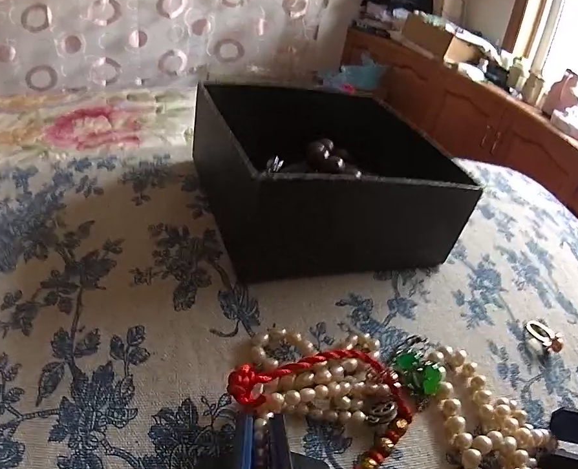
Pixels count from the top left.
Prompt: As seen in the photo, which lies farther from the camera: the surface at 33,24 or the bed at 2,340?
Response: Probably the surface at 33,24.

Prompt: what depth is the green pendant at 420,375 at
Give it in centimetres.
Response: I'd say 14.4 cm.

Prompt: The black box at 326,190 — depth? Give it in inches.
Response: Roughly 6.3 in.

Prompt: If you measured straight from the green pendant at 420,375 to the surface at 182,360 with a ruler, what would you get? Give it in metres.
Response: I'd say 0.094 m.

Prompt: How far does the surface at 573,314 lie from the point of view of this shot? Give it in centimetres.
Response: Depth: 22.5 cm.

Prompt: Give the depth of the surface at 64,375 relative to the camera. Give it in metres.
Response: I'd say 0.125 m.

